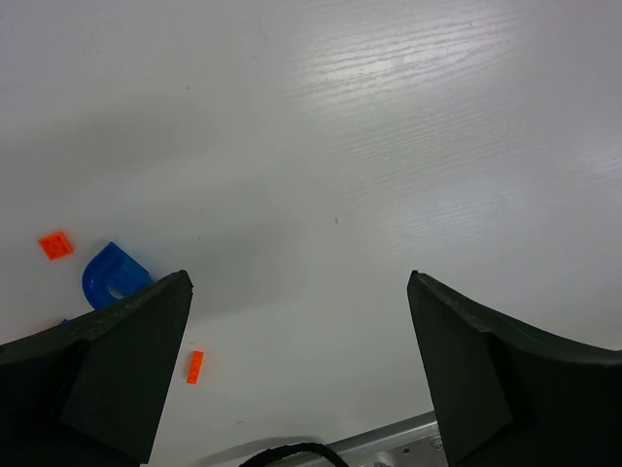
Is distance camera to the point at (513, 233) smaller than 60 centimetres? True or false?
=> true
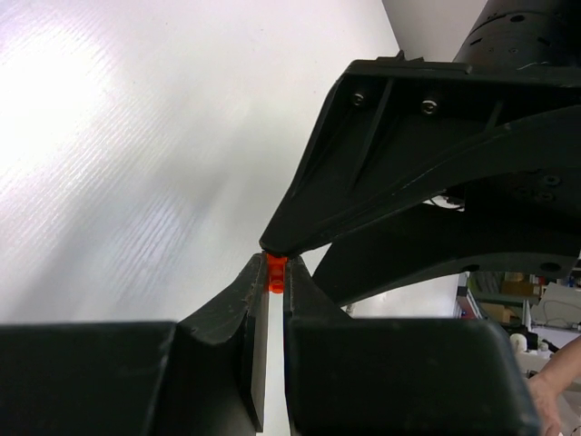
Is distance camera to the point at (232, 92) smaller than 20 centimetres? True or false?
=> false
